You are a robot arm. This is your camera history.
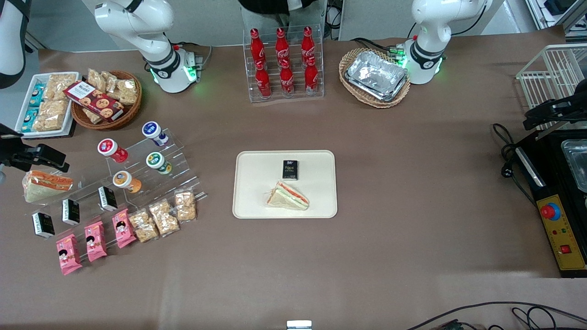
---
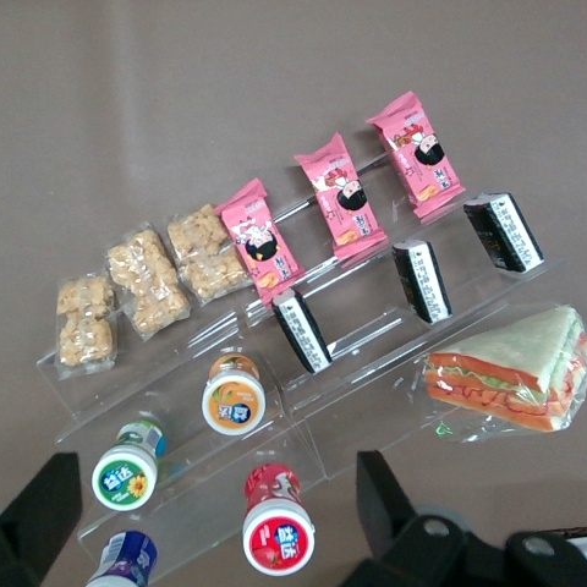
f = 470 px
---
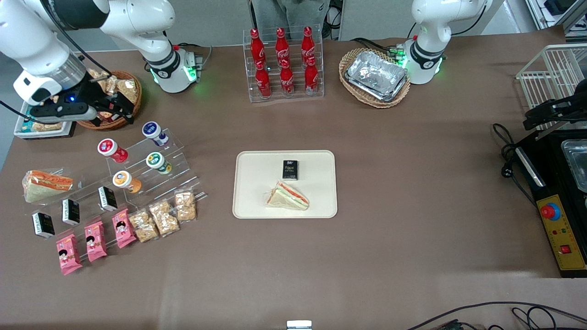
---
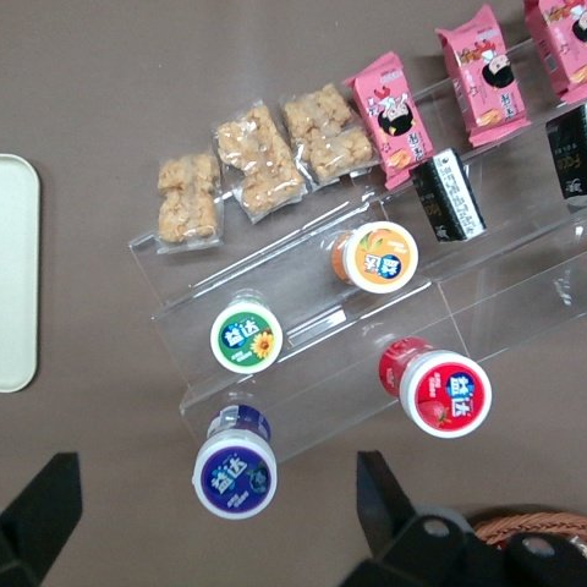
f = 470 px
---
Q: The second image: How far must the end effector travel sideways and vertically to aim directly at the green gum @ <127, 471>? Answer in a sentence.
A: Shift it 4 inches to the left and 5 inches down.
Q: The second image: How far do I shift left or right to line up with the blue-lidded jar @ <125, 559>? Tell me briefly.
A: Just about 4 inches to the left.
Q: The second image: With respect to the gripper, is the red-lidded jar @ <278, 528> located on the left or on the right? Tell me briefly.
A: My answer: right.
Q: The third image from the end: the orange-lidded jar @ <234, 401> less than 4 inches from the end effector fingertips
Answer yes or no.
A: no
